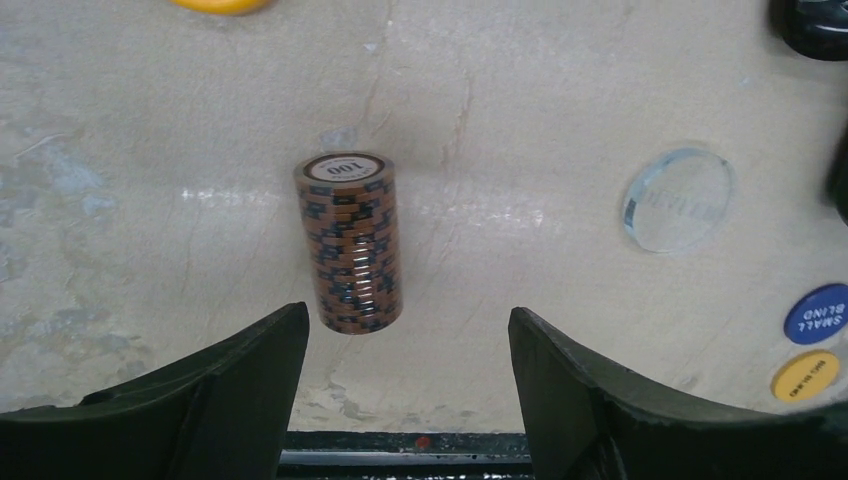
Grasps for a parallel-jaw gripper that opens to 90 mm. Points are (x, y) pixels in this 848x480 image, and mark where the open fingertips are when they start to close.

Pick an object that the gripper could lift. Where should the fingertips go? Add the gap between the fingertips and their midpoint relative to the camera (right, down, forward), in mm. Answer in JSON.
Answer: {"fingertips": [[288, 236], [419, 226]], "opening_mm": 59, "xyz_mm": [-34, -5, 197]}

